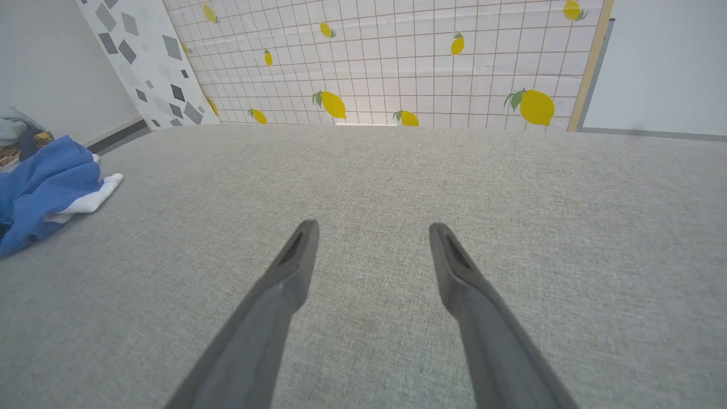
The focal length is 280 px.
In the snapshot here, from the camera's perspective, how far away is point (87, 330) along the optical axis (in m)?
0.17

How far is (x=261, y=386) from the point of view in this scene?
0.06 meters

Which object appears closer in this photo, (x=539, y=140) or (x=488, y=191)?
(x=488, y=191)

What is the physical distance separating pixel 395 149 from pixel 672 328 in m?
0.23

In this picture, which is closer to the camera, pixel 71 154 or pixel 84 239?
pixel 84 239

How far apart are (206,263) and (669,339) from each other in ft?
0.83

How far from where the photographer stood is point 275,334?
71mm

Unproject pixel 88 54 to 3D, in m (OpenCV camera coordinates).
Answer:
(-1.442, -0.779, 1.396)

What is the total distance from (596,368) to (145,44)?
1.49 metres

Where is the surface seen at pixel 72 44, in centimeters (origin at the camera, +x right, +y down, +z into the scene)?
(-146.9, -80.3, 132.6)

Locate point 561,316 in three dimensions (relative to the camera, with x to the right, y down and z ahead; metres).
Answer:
(0.092, 0.053, 0.129)

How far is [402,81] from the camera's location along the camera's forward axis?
2.569 ft

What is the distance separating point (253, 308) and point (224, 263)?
13.6 centimetres

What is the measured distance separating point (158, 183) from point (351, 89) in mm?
670

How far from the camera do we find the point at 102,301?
180mm

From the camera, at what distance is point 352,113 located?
0.91 metres

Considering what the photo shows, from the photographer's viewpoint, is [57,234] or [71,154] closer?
[57,234]

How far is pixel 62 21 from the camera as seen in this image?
1.27 m

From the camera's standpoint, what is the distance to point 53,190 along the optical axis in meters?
0.24

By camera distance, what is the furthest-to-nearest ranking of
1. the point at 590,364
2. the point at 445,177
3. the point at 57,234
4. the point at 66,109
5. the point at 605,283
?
the point at 66,109 → the point at 57,234 → the point at 445,177 → the point at 605,283 → the point at 590,364

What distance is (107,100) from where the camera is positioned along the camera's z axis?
1.52 metres

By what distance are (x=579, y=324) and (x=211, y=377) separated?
0.485 ft

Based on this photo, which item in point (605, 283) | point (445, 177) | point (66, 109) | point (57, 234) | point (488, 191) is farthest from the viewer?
point (66, 109)
